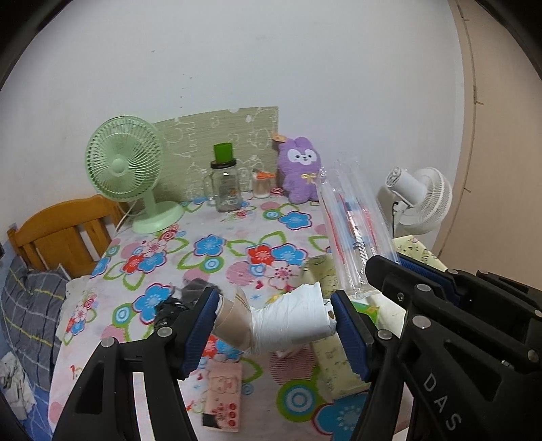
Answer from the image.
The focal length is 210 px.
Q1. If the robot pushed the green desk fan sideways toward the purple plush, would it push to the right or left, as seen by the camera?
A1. Right.

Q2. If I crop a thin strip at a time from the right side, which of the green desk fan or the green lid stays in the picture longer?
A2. The green desk fan.

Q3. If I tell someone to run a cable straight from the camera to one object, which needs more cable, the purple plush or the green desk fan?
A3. The purple plush.

